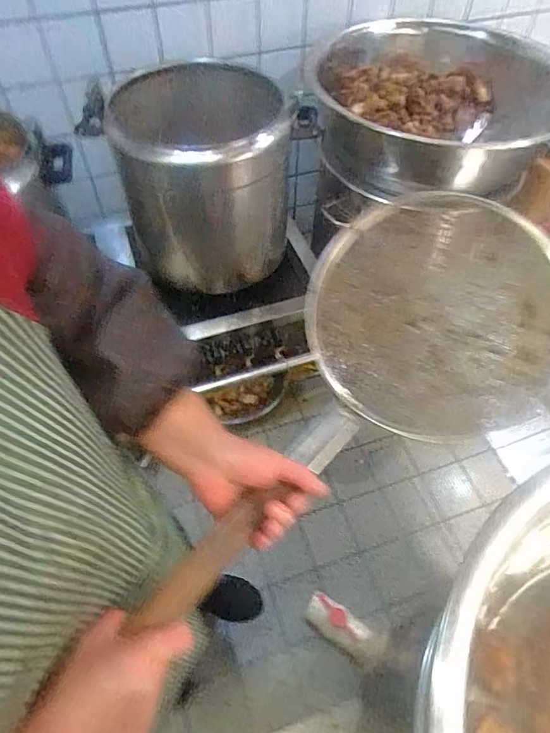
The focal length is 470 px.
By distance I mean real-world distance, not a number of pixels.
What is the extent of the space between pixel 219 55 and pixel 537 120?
0.96 metres

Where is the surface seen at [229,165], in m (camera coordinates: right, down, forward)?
(-0.108, -0.471, 1.103)

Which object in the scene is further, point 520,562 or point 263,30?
point 263,30

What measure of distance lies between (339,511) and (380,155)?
1.03 metres

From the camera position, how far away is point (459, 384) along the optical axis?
1.863 ft

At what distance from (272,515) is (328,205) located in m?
1.27

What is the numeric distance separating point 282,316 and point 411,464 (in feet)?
2.13

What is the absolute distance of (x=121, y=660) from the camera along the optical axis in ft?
1.13

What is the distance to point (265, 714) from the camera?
115.4 centimetres

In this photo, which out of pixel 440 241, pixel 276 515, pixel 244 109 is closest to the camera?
pixel 276 515

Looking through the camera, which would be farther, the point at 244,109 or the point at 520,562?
the point at 244,109

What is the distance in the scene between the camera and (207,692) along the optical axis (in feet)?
3.82

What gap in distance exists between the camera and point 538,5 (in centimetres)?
185.8

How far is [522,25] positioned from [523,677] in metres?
2.29

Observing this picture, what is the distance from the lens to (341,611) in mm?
1176

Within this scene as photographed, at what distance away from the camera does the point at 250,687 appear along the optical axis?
1.19m

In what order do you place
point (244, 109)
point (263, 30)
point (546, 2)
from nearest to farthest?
point (244, 109) → point (263, 30) → point (546, 2)

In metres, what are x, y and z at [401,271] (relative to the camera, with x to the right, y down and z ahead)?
(0.162, -0.123, 0.605)

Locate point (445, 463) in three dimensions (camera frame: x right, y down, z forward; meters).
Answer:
(0.557, 0.317, 1.536)

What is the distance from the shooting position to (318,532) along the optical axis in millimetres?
1388

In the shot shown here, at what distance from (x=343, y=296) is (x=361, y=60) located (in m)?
1.49

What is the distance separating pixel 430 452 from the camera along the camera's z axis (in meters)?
1.55

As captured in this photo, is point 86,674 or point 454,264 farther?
point 454,264
